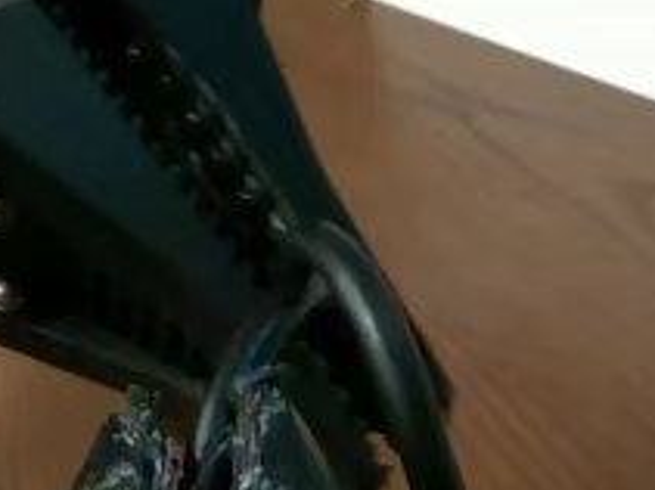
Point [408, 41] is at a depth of 996 mm.
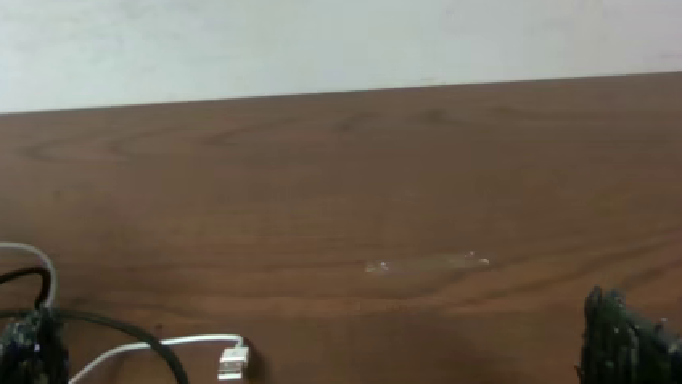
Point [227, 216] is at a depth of 421 mm.
